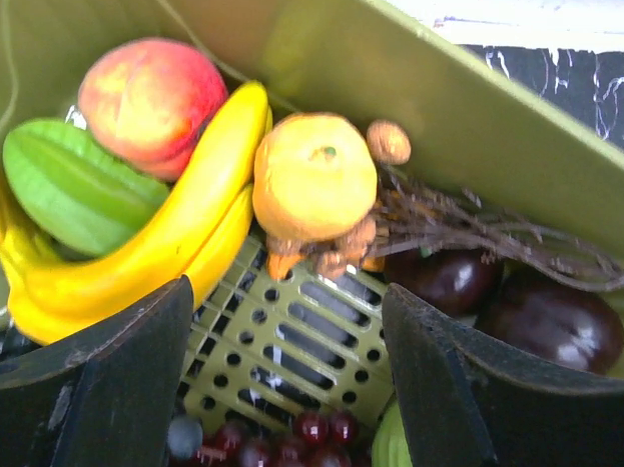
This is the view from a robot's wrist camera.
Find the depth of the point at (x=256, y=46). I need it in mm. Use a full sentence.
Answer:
The camera is separated from the point at (x=256, y=46) by 197 millimeters.
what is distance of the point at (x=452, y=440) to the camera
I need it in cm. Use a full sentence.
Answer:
The point at (x=452, y=440) lies at roughly 8 centimeters from the camera.
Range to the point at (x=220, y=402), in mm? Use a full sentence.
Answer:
Seen from the camera, the point at (x=220, y=402) lies at a depth of 267 millimeters.
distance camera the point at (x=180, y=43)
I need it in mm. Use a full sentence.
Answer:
In camera coordinates, the point at (x=180, y=43) has a depth of 213 millimeters.
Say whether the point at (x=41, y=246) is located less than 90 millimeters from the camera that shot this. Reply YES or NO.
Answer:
NO
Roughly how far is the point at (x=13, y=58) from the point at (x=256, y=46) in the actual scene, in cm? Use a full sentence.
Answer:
A straight line from the point at (x=13, y=58) to the point at (x=256, y=46) would be 12 centimeters long.
